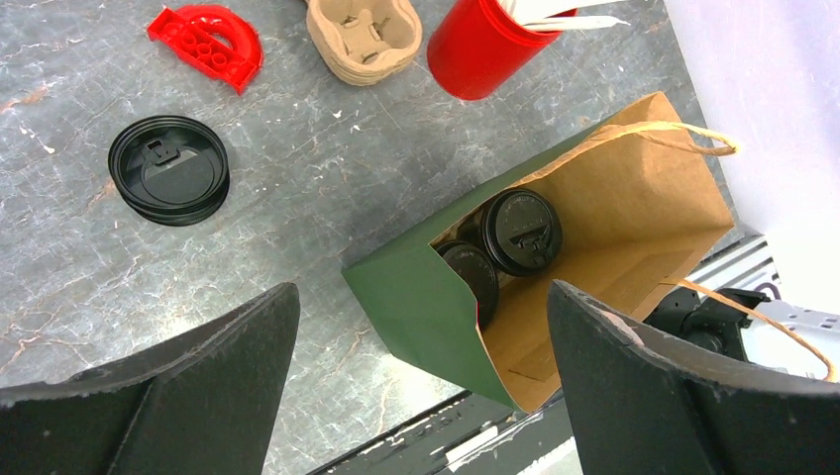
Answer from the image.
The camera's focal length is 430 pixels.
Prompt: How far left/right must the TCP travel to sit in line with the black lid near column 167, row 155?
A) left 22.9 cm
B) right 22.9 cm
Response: A) left 22.9 cm

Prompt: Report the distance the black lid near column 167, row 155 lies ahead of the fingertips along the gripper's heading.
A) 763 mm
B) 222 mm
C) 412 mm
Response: B) 222 mm

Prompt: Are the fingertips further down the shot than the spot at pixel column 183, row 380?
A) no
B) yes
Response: A) no

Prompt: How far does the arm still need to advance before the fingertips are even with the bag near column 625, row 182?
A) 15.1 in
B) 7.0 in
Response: B) 7.0 in

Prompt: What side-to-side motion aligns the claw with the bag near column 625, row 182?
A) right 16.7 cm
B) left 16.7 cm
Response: A) right 16.7 cm

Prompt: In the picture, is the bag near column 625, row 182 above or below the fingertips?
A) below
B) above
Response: B) above

